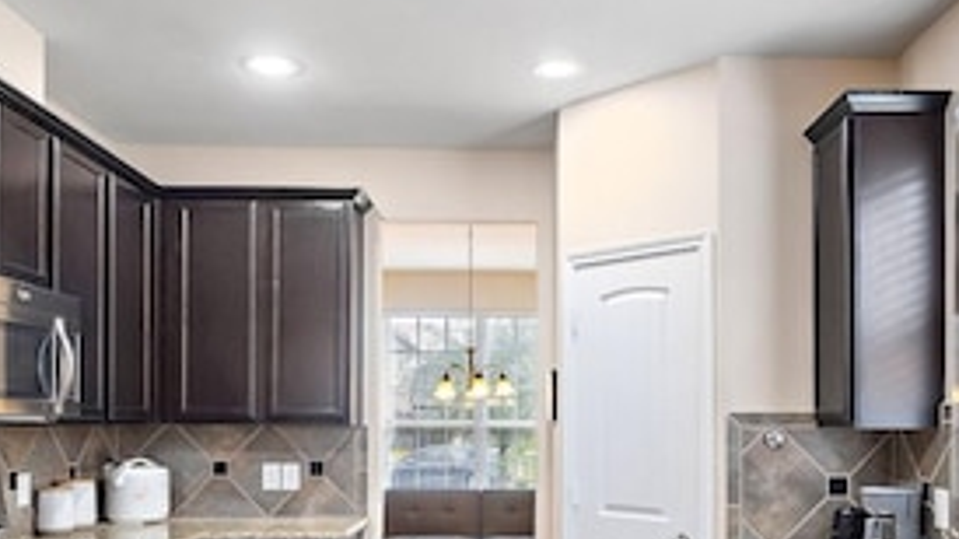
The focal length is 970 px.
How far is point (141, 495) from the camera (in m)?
4.355
